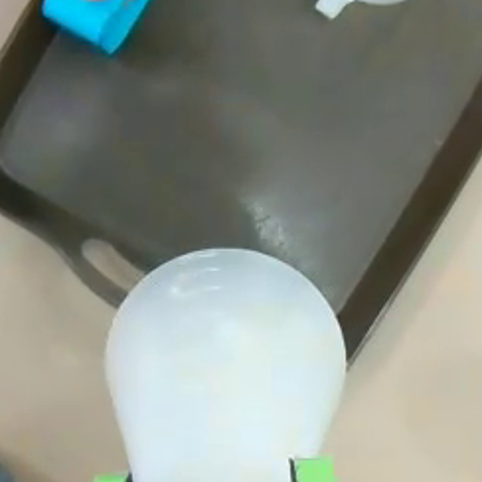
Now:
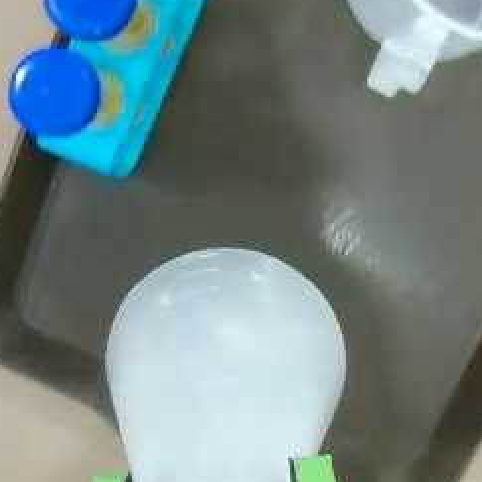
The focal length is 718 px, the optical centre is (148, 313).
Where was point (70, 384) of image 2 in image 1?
[37, 222]
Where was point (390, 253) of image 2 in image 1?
[316, 151]
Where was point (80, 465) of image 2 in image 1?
[27, 306]
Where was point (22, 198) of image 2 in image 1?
[21, 61]
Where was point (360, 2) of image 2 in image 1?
out of view
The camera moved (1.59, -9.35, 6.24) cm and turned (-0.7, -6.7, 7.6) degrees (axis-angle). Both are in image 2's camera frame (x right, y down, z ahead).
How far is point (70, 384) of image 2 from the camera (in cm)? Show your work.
Same point in image 1: (37, 222)
Lens distortion: small
With the camera's turn undone = (37, 222) rotated by (0.7, 6.7, -7.6) degrees = (110, 224)
Shift in y = 224 - 384 = -160 px
Pixels from centre = 224 - 313 = -89 px
Depth = (focal length * move down - pixels from centre * move ahead) / shift = (718 * (-9.35) - (-89) * 6.24) / (-160) = (-6713.3 - (-555.36)) / (-160) = -6157.94 / (-160) = 38.5 cm
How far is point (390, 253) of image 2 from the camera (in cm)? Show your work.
Same point in image 1: (316, 151)
Lens distortion: too large to triangulate
Estimated depth ~ 36.5 cm
